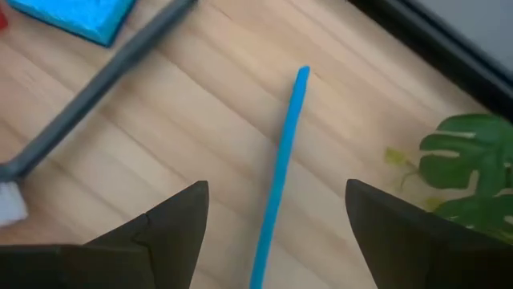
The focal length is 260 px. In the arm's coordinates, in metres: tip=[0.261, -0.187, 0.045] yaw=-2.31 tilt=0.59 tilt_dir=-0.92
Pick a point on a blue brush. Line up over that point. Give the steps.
Blue brush: pixel (301, 79)
Going straight down, the gripper lands at: (260, 194)
Gap right in the picture ≈ 0.026 m
Gap up in the picture ≈ 0.075 m
Picture right, in the arm's axes = (cos(yaw), sin(yaw)) = (cos(-2.31), sin(-2.31)) = (-0.674, -0.739)
Picture up, in the arm's axes = (-sin(yaw), cos(yaw)) = (0.739, -0.674)
Move = gap right × picture right + gap up × picture up = 0.026 × (-0.674, -0.739) + 0.075 × (0.739, -0.674) = (0.038, -0.070) m
New position = tip + move = (0.261, -0.187) + (0.038, -0.070) = (0.299, -0.257) m
Distance to move = √(0.038² + (-0.070)²) = 0.080 m
Lined up to begin with (within 0.02 m)? 0.080 ≥ 0.02, so no
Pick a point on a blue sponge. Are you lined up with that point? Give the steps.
Blue sponge: pixel (91, 18)
Going straight down, the gripper lands at: (260, 194)
Gap right in the picture ≈ -0.106 m
Gap up in the picture ≈ 0.103 m
Picture right, in the arm's axes = (cos(yaw), sin(yaw)) = (cos(-2.31), sin(-2.31)) = (-0.674, -0.739)
Picture up, in the arm's axes = (-sin(yaw), cos(yaw)) = (0.739, -0.674)
Move = gap right × picture right + gap up × picture up = -0.106 × (-0.674, -0.739) + 0.103 × (0.739, -0.674) = (0.148, 0.009) m
New position = tip + move = (0.261, -0.187) + (0.148, 0.009) = (0.409, -0.178) m
Distance to move = √(0.148² + 0.009²) = 0.148 m
Lined up (within 0.02 m)? 0.148 ≥ 0.02, so no
